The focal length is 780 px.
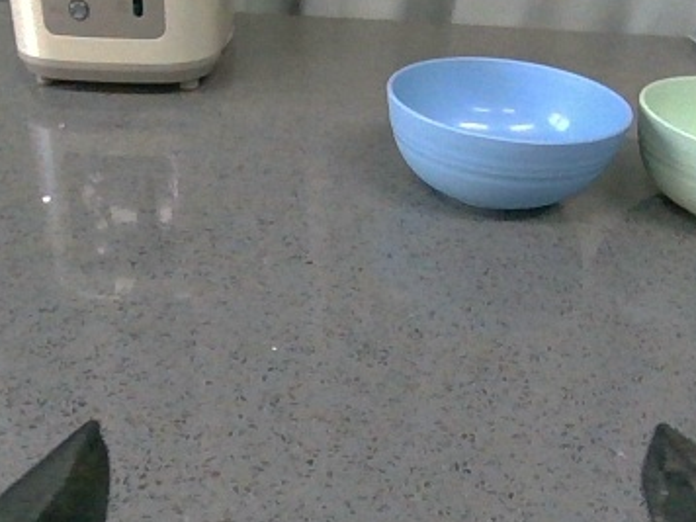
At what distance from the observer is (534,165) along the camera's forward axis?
39.2 cm

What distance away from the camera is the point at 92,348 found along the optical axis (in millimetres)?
311

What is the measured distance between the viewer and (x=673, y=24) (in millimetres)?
821

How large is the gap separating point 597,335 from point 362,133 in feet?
0.79

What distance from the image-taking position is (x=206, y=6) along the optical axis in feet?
1.79

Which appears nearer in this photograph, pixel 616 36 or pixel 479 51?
pixel 479 51

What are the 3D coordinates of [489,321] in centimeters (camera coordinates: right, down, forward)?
(6.2, 2.7, 34.9)

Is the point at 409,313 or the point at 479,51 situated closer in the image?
the point at 409,313

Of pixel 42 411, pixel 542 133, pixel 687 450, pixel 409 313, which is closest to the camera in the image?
pixel 687 450

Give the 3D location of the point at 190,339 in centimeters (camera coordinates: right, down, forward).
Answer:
(-6.6, 3.3, 32.1)

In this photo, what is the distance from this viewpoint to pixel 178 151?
0.49m

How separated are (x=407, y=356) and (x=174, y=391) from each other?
9.6cm

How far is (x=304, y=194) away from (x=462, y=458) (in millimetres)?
214

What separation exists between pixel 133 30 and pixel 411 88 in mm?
203

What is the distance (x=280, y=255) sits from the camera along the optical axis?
0.39 m

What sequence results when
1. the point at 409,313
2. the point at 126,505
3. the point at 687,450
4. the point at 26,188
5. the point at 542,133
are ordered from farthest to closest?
the point at 542,133 → the point at 26,188 → the point at 409,313 → the point at 126,505 → the point at 687,450

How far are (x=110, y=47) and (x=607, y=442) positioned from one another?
419 millimetres

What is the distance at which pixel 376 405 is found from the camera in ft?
0.97

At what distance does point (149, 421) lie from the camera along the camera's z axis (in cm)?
27.7

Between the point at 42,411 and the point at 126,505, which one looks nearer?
the point at 126,505

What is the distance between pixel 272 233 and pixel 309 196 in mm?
50

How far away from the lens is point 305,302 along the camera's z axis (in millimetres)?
352

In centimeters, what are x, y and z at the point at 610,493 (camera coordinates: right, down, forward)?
(8.8, 7.8, 26.5)
